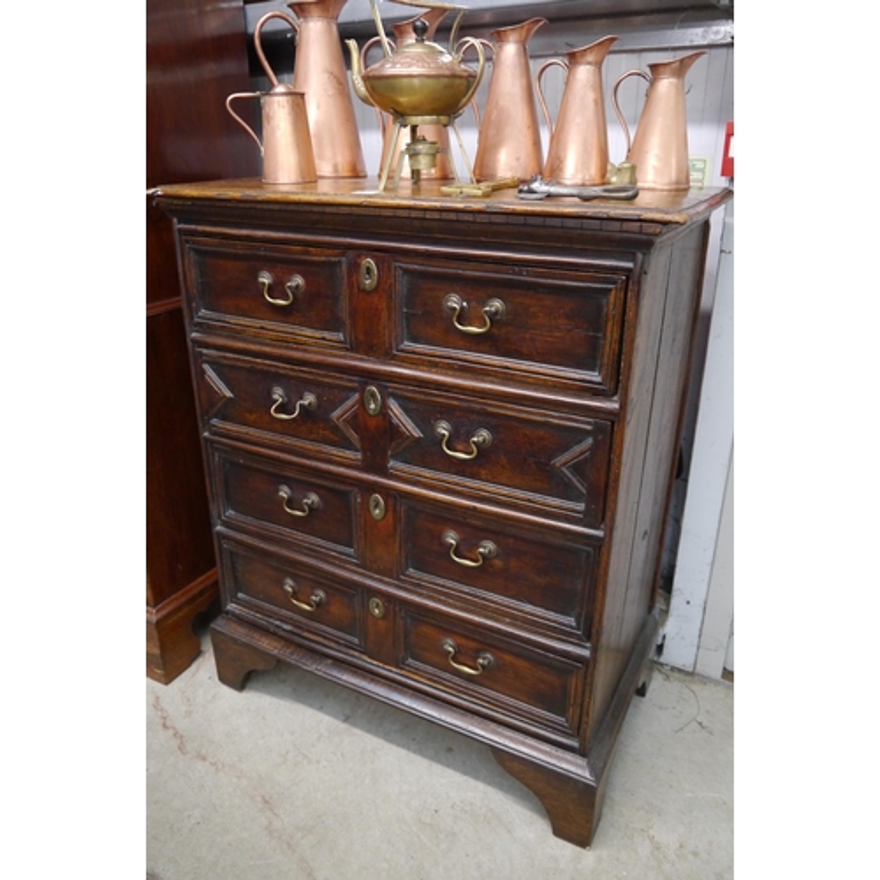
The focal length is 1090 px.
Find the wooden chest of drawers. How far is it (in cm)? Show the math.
Pixel: (444, 449)
Edge pixels: (354, 185), (581, 845)
Size in the image = sqrt((581 - 354)**2 + (845 - 185)**2) = 698 px
Physical size ~ 109.1 cm
Depth = focal length * physical size / size in the image = 1090 * 109.1 / 698 = 170.4 cm
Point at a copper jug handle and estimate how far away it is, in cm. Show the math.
Pixel: (616, 104)
Edge pixels: (623, 157), (629, 71)
Size in the image = sqrt((629 - 623)**2 + (157 - 71)**2) = 86 px
Physical size ~ 13.6 cm
Depth = focal length * physical size / size in the image = 1090 * 13.6 / 86 = 172.4 cm
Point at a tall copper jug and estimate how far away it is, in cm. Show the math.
Pixel: (425, 129)
Edge pixels: (409, 20), (423, 178)
Size in the image = sqrt((423 - 409)**2 + (178 - 20)**2) = 159 px
Physical size ~ 25.9 cm
Depth = focal length * physical size / size in the image = 1090 * 25.9 / 159 = 177.6 cm
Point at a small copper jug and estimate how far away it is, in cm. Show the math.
Pixel: (511, 110)
Edge pixels: (504, 178), (516, 25)
Size in the image = sqrt((516 - 504)**2 + (178 - 25)**2) = 153 px
Physical size ~ 24.2 cm
Depth = focal length * physical size / size in the image = 1090 * 24.2 / 153 = 172.4 cm
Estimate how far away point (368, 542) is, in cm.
182.3
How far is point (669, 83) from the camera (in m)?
1.67
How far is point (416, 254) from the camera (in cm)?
157.9
